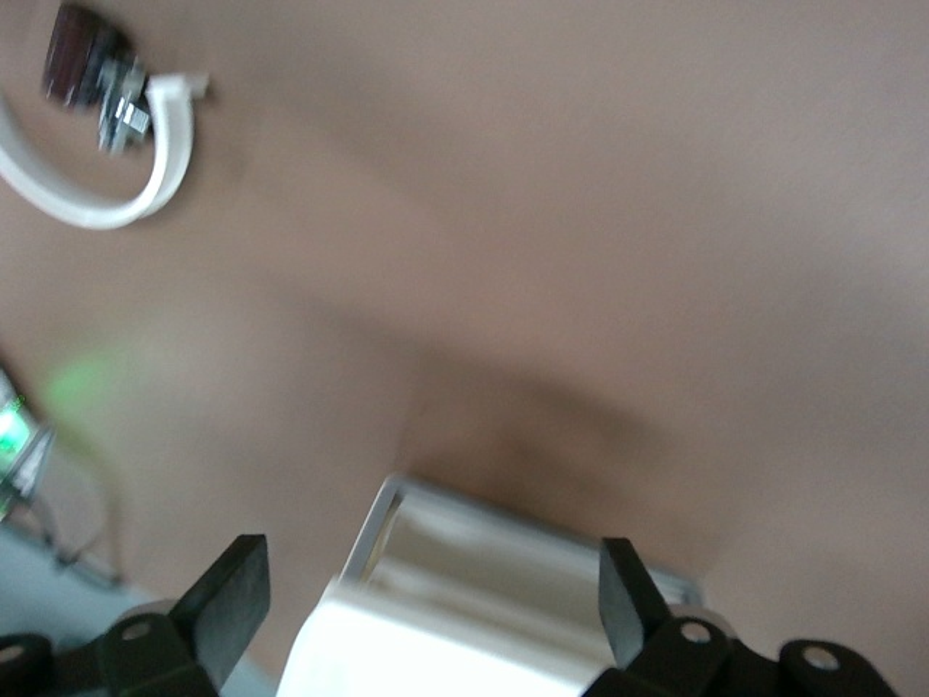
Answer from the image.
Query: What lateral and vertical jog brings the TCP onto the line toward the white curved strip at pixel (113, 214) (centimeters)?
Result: It needs 24.1 cm left and 14.1 cm up.
